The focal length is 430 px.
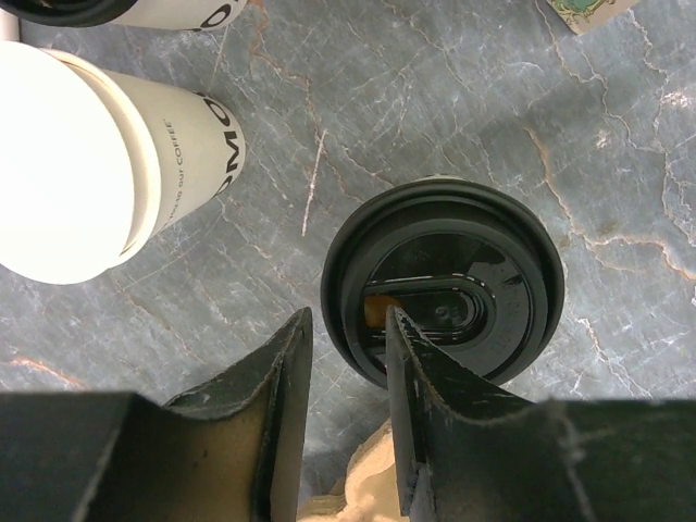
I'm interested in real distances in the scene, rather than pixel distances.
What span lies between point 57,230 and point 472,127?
0.209 metres

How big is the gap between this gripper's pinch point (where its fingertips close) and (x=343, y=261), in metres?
0.019

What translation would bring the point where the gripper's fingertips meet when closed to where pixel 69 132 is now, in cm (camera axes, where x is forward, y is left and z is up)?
(0.0, 9.9, 6.5)

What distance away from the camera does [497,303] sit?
144 millimetres

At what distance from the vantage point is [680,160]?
226 millimetres

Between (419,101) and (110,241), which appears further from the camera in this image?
(419,101)

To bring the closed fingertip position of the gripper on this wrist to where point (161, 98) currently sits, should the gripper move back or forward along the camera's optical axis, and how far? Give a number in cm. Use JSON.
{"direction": "forward", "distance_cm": 4.0}

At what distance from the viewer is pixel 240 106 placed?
0.863 ft

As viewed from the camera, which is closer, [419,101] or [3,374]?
[419,101]

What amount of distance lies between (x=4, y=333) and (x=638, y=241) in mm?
495

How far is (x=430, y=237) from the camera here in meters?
0.140

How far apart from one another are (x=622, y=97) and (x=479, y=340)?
16.7 centimetres

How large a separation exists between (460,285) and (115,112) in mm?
136

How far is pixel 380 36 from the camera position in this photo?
0.769 feet

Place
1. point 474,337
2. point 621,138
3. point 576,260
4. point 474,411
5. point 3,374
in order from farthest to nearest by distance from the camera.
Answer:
1. point 3,374
2. point 576,260
3. point 621,138
4. point 474,337
5. point 474,411

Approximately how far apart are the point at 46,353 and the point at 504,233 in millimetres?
405

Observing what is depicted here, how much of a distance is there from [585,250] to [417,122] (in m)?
0.126

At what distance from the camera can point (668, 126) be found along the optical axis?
222mm

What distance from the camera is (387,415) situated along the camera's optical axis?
322 millimetres

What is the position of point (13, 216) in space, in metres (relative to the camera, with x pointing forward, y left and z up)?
(0.168, 0.136, 0.018)

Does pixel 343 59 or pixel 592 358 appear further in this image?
pixel 592 358

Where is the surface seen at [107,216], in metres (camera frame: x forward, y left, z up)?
(0.158, 0.093, 0.017)

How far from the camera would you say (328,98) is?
0.251m

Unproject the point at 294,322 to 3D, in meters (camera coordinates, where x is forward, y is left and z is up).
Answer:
(0.129, 0.018, -0.018)

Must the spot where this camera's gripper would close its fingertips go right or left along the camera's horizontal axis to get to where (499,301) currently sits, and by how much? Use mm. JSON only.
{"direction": "right", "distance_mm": 51}

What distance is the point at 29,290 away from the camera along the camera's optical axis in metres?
0.349

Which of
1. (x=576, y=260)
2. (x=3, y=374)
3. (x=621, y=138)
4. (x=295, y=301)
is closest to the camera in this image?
(x=621, y=138)
